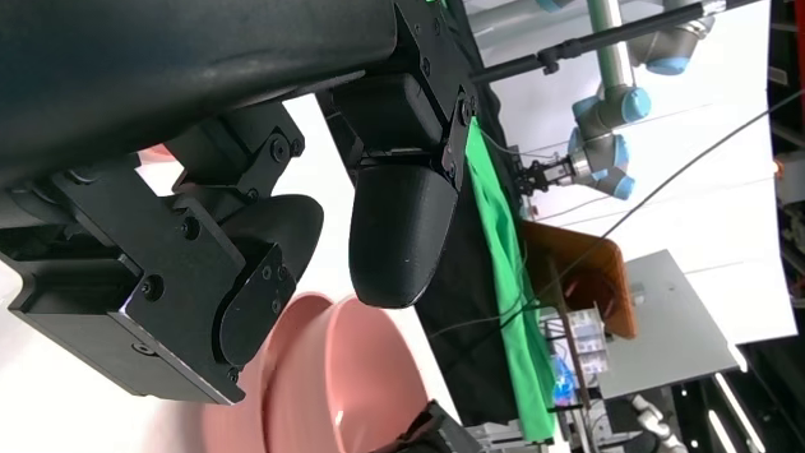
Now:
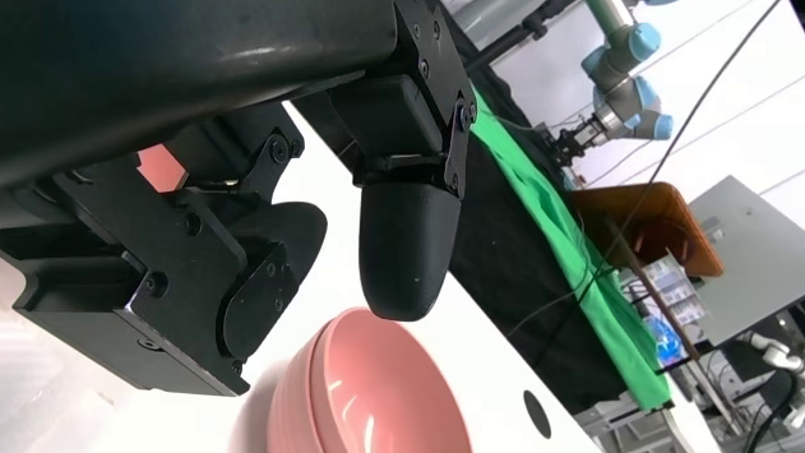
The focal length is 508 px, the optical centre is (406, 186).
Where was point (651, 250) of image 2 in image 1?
[579, 299]
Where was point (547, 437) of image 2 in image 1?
hidden
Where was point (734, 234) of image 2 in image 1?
[653, 303]
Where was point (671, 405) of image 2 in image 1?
[551, 442]
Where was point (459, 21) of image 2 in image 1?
[472, 23]
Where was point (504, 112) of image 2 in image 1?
[488, 128]
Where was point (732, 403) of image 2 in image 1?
[597, 449]
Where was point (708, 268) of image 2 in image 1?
[624, 330]
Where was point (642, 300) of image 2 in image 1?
[554, 339]
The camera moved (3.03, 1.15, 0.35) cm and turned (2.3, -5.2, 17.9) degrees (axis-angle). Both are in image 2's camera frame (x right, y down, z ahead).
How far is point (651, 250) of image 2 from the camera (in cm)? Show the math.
Match in image 1: (579, 299)
Lens distortion: small
Corrected for the turn = (579, 299) rotated by (-2.3, 5.2, -17.9) degrees = (664, 256)
Shift in x = 664 - 651 = 13 px
Pixels from centre = 664 - 406 = 258 px
Depth = (focal length × move right - pixels from centre × move ahead) / shift = (508 × 3.03 - 258 × 0.35) / 13 = (1539.24 - 90.3) / 13 = 1448.94 / 13 = 111.5 cm
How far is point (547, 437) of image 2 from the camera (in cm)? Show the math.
Match in image 1: hidden, so can't triangulate
Depth by eye ≈ 58.3 cm
